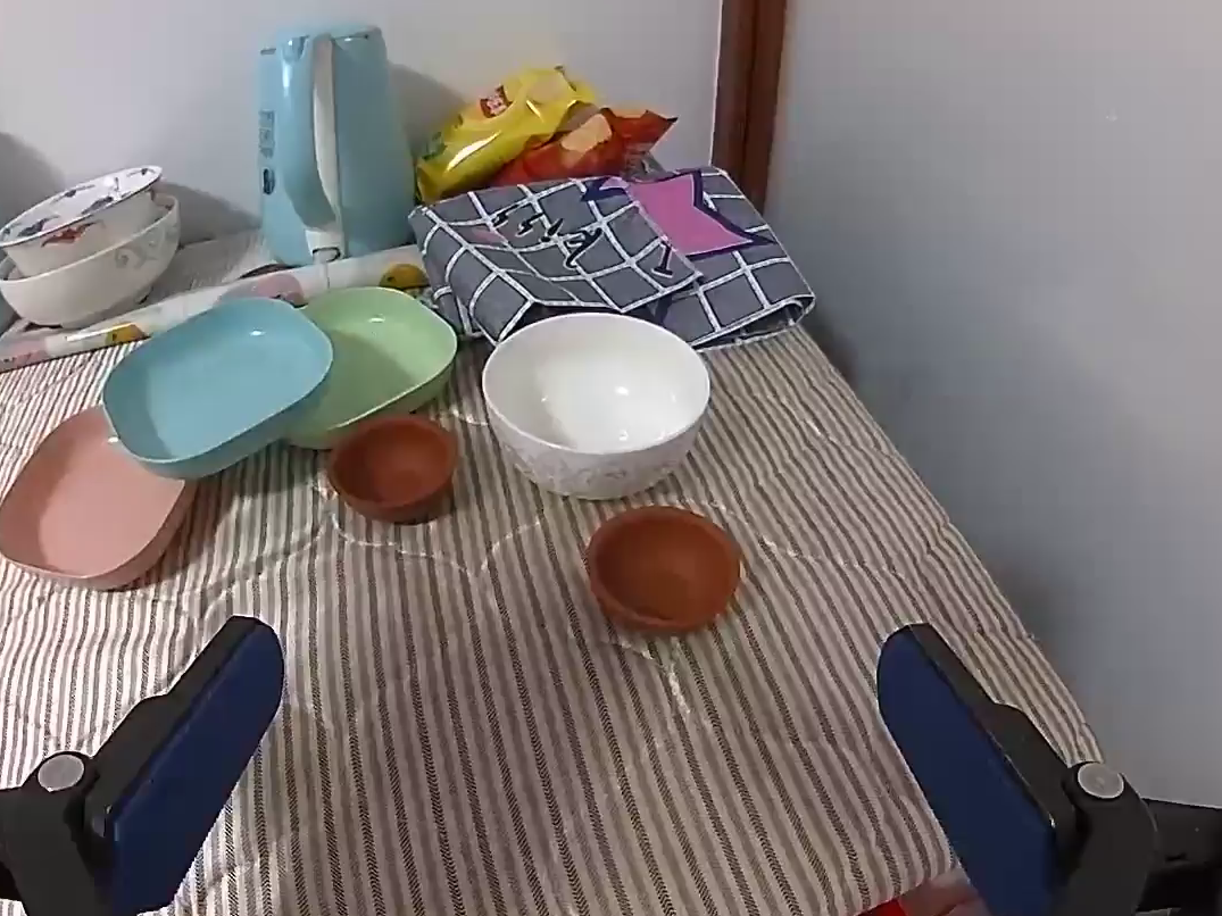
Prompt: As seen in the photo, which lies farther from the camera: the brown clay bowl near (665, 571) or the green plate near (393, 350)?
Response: green plate

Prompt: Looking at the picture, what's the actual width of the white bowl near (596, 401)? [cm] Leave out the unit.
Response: 12

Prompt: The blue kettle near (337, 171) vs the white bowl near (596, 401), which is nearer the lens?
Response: white bowl

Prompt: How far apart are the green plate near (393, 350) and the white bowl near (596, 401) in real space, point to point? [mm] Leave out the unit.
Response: 160

